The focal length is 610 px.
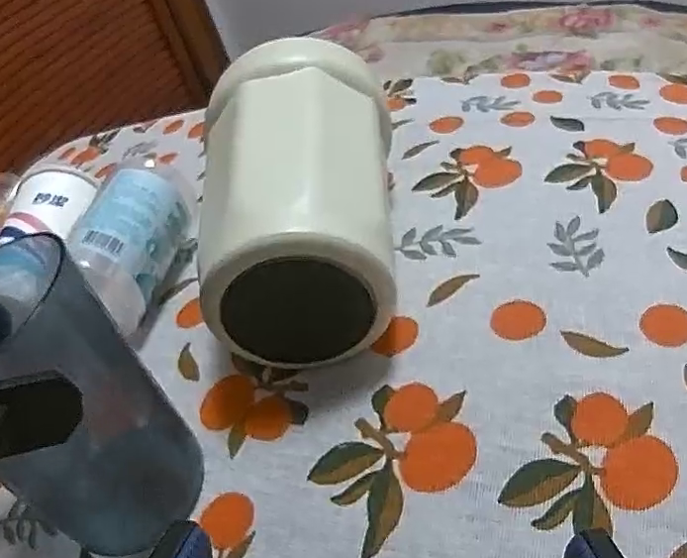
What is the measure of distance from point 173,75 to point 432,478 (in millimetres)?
1344

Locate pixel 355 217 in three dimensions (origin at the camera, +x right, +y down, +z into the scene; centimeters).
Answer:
(0.4, -2.0, 20.1)

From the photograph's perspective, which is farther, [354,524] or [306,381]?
[306,381]

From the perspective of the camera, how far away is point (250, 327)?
0.698ft

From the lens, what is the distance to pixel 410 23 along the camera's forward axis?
132.7cm

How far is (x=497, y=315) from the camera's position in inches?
8.98

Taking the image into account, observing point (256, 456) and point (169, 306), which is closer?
point (256, 456)

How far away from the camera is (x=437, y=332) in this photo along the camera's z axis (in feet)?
0.758

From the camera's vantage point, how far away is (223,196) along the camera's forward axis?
21.5cm

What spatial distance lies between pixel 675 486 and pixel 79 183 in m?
0.318

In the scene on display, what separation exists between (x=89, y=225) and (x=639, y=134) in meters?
0.285

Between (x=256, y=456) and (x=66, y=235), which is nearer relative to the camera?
(x=256, y=456)

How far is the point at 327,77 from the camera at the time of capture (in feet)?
0.834

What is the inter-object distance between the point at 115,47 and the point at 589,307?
1223 mm

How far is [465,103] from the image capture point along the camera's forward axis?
0.372m

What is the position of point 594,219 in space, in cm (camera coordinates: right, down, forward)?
(11.1, -2.9, 25.6)

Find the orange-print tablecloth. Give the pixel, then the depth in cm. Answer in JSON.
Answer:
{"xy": [651, 329], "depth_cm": 20.1}

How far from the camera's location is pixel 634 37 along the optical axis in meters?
1.046
